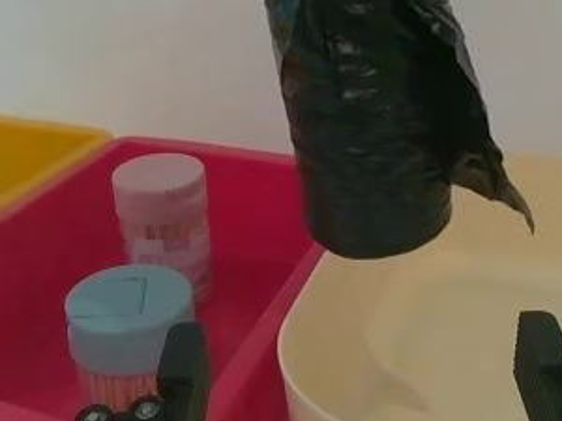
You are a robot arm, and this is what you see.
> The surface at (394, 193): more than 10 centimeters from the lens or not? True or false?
true
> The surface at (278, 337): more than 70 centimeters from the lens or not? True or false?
false
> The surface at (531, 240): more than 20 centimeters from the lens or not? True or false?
true
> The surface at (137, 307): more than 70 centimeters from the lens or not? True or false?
false
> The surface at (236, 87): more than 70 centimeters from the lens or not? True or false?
false
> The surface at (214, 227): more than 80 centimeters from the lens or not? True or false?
false
